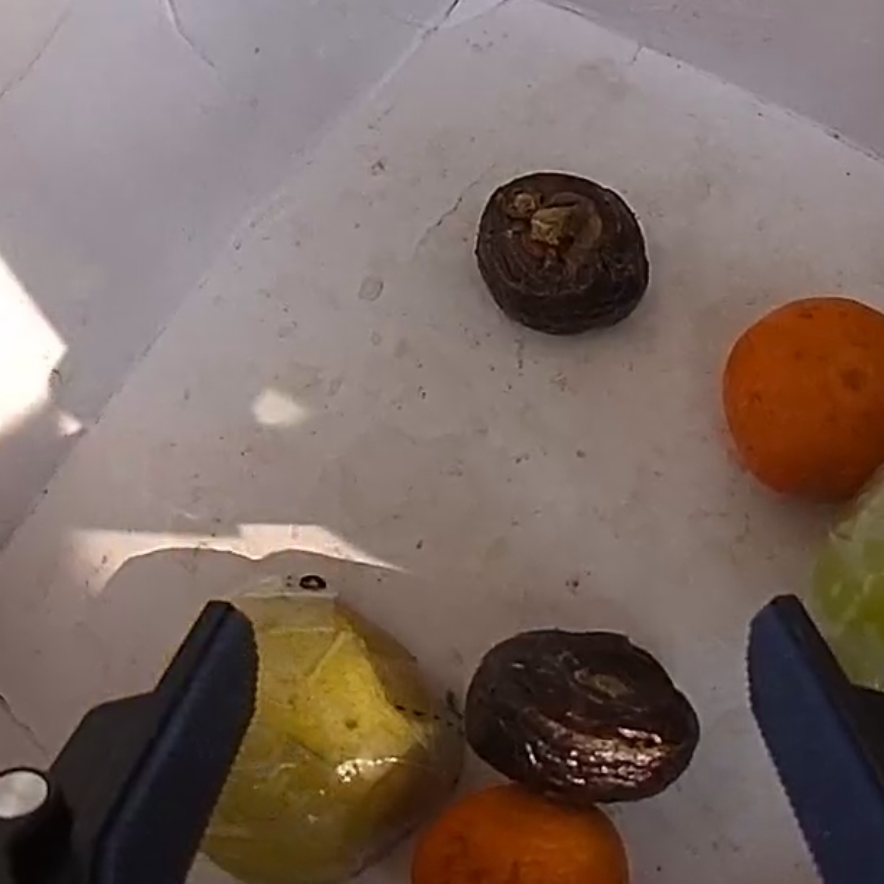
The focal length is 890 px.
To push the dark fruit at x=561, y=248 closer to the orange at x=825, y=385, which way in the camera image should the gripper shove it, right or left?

right

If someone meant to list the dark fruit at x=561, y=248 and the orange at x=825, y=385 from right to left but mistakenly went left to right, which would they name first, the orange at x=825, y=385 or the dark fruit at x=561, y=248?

the dark fruit

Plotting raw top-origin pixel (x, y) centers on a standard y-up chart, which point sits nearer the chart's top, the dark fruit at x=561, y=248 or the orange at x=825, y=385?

the orange

